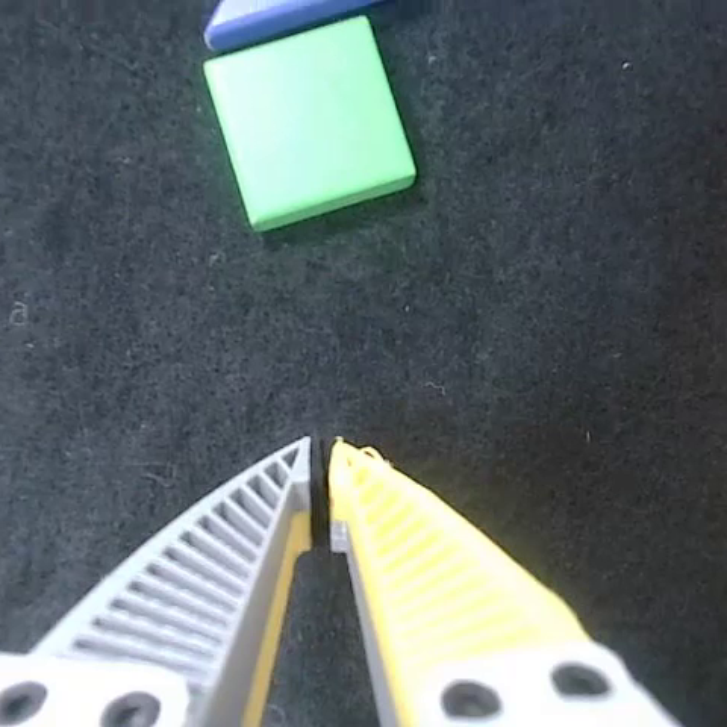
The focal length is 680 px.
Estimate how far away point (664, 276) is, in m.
0.16
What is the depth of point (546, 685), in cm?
7.5
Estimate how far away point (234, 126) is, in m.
0.15
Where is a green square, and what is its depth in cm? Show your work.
Position in the image: (312, 123)
Opposite edges: (285, 39), (337, 210)
Size in pixels = sqrt((337 - 285)^2 + (210 - 39)^2) = 179 px
Actual size ≈ 3.9 cm
Depth = focal length * actual size / size in pixels = 680 * 3.9 / 179 = 14.8 cm
